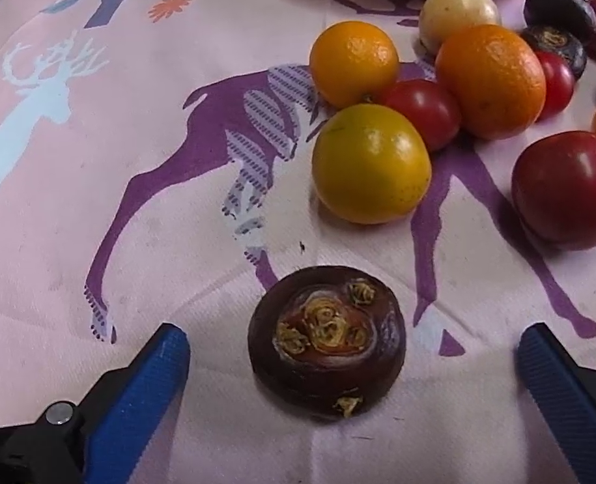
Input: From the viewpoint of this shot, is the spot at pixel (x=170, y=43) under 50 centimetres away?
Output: yes
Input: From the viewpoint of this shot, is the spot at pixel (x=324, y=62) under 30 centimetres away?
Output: yes
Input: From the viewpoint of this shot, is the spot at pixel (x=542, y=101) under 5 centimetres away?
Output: no
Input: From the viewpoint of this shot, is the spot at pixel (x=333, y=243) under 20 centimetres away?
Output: yes
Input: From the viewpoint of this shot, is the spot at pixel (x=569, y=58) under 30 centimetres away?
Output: yes
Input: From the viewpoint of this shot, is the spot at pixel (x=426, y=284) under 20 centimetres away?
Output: yes
